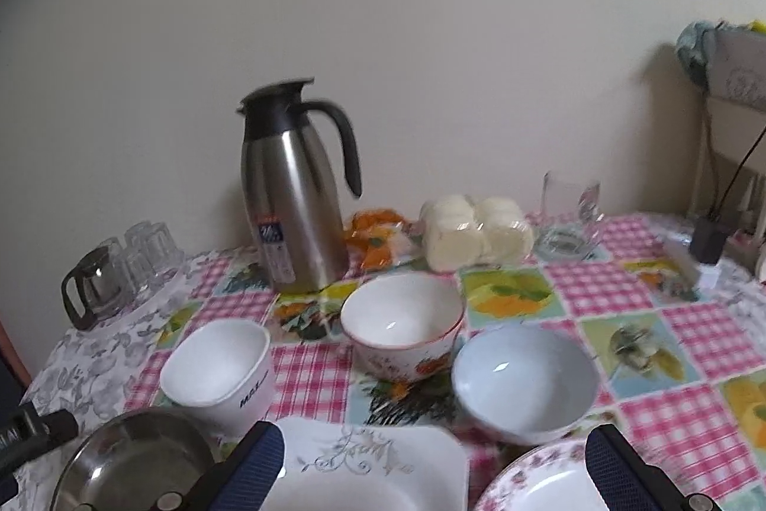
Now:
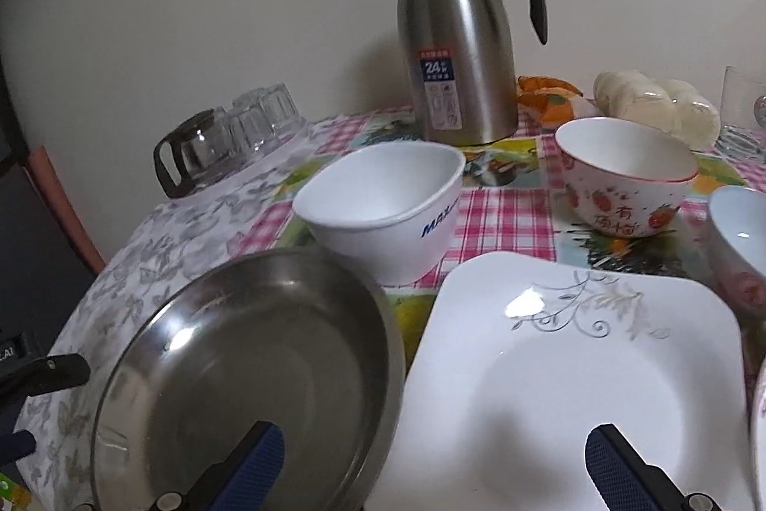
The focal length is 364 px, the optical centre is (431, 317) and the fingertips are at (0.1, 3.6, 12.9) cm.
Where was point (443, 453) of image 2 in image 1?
out of view
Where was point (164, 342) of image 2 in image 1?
[87, 472]
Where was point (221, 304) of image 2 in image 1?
[123, 444]
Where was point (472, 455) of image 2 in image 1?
out of view
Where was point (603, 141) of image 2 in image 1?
[384, 305]
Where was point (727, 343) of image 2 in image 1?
[455, 474]
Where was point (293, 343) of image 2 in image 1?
[172, 477]
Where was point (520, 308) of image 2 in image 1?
[306, 456]
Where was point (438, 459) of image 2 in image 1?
out of view
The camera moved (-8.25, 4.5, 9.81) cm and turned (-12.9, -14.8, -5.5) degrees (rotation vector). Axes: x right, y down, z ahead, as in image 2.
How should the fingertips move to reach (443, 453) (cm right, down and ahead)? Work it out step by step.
Same point in image 1: out of view, so can't triangulate
Estimated depth: about 15.5 cm
Right of the camera: about 0.5 cm
Down from the camera: about 6.1 cm
Offset = (right, down, depth) - fingertips = (0.5, 6.1, 15.5) - (0.1, 3.6, 12.9) = (0.4, 2.5, 2.6) cm
Between the fingers? no
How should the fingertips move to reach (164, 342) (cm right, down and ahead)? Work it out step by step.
Same point in image 1: (87, 472)
Lens distortion: too large to triangulate
Estimated depth: about 22.7 cm
Right of the camera: about -20.8 cm
Down from the camera: about 1.9 cm
Offset = (right, down, depth) - fingertips = (-20.8, 1.9, 22.7) - (0.1, 3.6, 12.9) = (-20.9, -1.7, 9.8) cm
Between the fingers? no
